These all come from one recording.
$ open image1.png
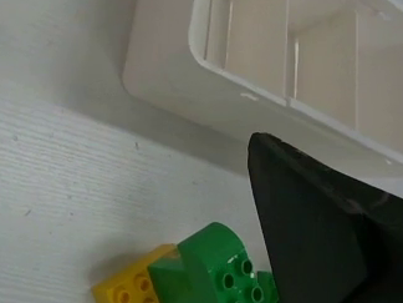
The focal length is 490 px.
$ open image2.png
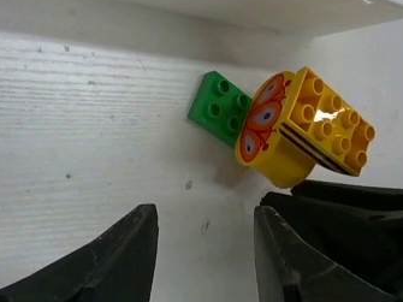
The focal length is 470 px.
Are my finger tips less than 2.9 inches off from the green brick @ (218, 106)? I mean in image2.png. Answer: No
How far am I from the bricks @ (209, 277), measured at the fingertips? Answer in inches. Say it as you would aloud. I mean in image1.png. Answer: Six inches
